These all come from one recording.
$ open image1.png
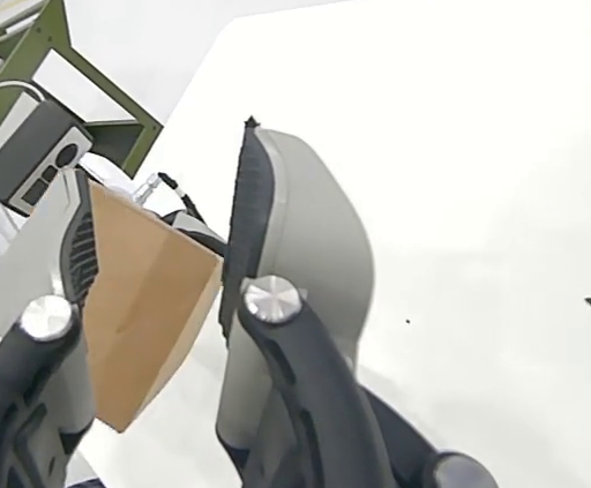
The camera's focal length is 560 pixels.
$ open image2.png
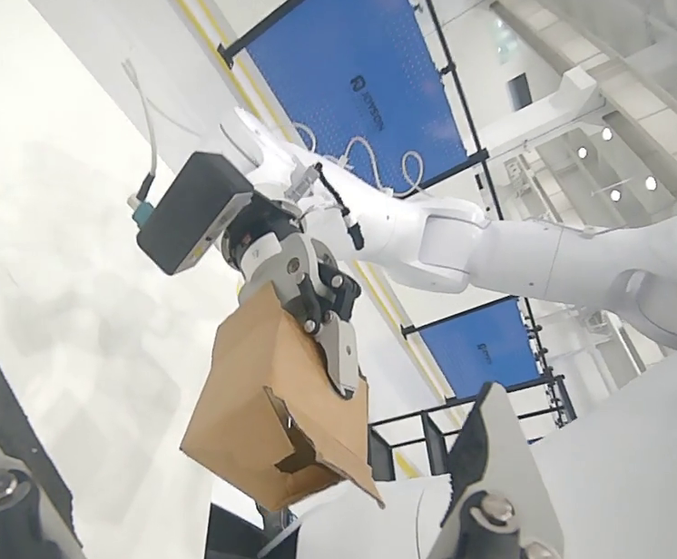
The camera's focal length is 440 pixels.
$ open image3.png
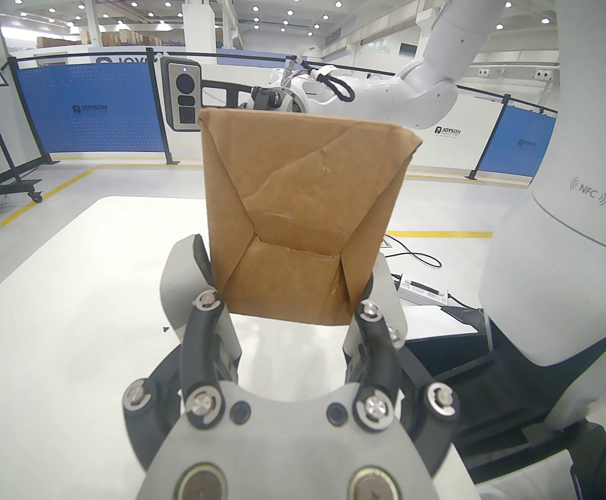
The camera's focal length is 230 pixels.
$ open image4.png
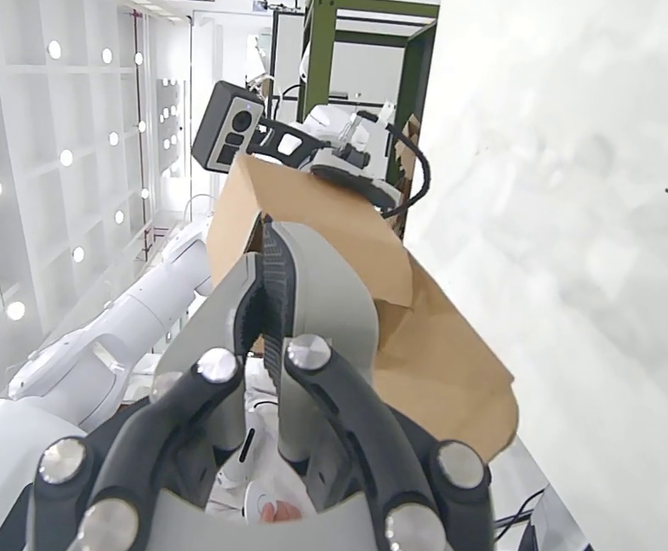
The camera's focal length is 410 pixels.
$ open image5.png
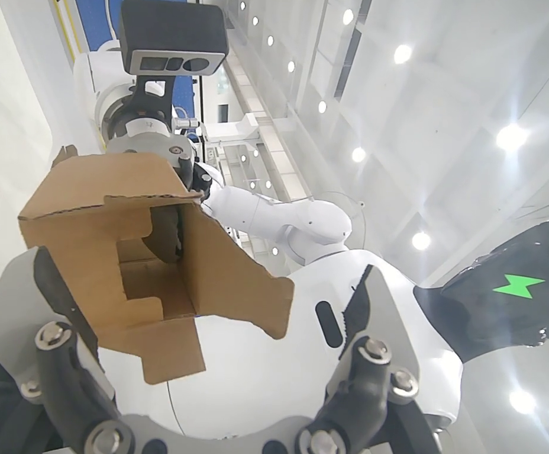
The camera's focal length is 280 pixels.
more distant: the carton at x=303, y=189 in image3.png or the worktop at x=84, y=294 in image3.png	The worktop
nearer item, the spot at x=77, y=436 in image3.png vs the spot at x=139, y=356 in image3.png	The spot at x=77, y=436 in image3.png
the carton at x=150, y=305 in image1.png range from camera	22.2 cm
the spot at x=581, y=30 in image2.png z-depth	626.8 cm
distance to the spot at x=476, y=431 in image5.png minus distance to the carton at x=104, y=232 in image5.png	361.8 cm
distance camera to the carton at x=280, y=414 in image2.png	21.5 cm
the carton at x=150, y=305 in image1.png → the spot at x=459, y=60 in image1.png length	41.1 cm
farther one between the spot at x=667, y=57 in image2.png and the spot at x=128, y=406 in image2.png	The spot at x=667, y=57 in image2.png
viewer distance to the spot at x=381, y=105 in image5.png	508.3 cm
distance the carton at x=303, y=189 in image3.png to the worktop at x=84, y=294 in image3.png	39.8 cm
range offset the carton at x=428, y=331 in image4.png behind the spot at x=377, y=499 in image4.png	12.0 cm
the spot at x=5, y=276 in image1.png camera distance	9.1 cm
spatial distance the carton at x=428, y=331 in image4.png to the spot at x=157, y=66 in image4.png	783.8 cm
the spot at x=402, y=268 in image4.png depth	20.0 cm
